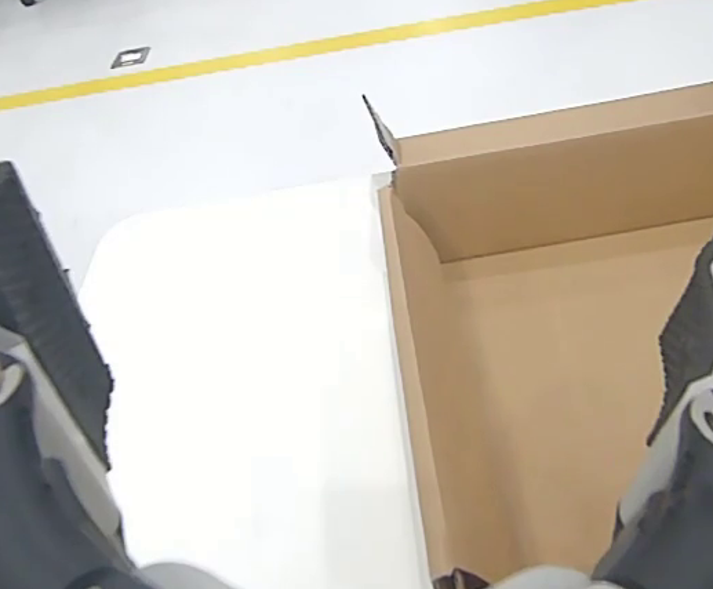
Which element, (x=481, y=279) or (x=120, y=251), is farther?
(x=120, y=251)

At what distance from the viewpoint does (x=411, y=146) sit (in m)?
0.42

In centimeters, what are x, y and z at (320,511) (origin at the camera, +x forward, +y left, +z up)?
(33.2, 1.7, -10.3)

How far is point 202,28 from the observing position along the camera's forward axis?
2297 mm

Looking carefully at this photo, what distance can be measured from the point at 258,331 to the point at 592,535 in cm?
21.5

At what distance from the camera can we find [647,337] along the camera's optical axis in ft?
1.14

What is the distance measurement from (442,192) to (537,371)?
0.12 m

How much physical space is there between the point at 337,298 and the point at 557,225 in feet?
0.47

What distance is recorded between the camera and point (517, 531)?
0.965 ft

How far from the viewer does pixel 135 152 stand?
6.074ft

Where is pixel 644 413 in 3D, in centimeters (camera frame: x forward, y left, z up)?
(32.0, -13.6, -5.6)

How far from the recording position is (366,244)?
0.45 meters

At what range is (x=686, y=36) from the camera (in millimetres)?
1754

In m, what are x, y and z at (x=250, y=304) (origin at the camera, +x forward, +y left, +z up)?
(0.427, 0.067, -0.006)

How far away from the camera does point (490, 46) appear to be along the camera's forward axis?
6.198 ft

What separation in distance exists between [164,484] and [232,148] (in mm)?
1526

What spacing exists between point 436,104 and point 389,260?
1528 mm

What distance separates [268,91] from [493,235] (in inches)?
65.71

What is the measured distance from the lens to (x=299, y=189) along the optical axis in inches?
19.37
